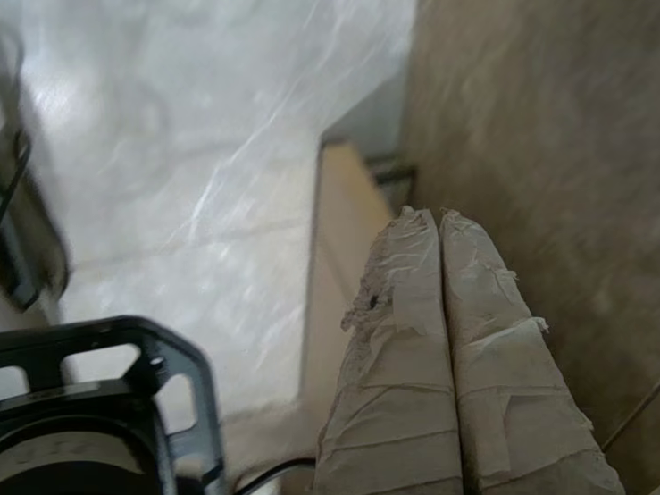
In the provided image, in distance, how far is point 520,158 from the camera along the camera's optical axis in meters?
0.610

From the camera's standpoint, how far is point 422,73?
0.778 m

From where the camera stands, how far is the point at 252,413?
135.5 cm

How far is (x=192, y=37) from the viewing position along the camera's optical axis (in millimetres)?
693

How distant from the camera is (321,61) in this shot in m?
0.766

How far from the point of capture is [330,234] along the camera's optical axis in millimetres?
904

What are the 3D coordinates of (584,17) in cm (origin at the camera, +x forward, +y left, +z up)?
(47.2, -21.4, 19.4)

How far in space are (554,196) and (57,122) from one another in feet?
1.883

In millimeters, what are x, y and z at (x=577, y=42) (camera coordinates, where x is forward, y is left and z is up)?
(488, -215, 179)

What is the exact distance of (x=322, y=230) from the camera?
0.931 metres

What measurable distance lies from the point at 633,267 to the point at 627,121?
0.412ft

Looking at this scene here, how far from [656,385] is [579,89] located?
0.894ft

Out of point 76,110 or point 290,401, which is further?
point 290,401

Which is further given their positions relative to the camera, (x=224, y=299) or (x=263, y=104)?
(x=224, y=299)

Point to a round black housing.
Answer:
(62, 469)

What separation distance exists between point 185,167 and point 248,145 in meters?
0.092

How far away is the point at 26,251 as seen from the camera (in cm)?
60.2

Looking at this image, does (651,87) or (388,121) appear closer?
(651,87)
